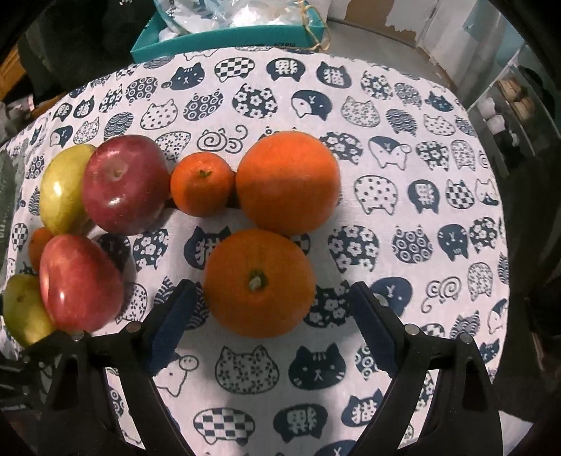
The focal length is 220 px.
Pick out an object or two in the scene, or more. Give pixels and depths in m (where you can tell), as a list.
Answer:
- cat-print tablecloth (403, 147): 0.174 m
- teal box (228, 35)

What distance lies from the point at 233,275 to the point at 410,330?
0.278 ft

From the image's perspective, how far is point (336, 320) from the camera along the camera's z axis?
5.49 inches

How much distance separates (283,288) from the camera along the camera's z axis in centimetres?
9.9

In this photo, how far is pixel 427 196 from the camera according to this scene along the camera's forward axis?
161mm

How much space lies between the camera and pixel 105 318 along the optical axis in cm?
10.2

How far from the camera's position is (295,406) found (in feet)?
0.365

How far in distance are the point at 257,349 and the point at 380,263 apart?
10.9 cm

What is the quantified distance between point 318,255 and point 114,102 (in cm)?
27.2

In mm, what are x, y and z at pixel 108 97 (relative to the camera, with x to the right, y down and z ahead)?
(-199, -157, 171)

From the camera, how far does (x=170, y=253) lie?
0.472ft

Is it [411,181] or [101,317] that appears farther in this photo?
[411,181]

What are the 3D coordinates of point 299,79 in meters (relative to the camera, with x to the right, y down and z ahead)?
(0.028, -0.145, 0.176)

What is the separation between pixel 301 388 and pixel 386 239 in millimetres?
129

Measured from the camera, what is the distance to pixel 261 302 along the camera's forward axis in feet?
0.315

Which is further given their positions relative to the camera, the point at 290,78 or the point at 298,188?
the point at 290,78

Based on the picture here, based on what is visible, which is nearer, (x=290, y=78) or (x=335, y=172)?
(x=335, y=172)

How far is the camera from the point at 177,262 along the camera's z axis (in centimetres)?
14.3
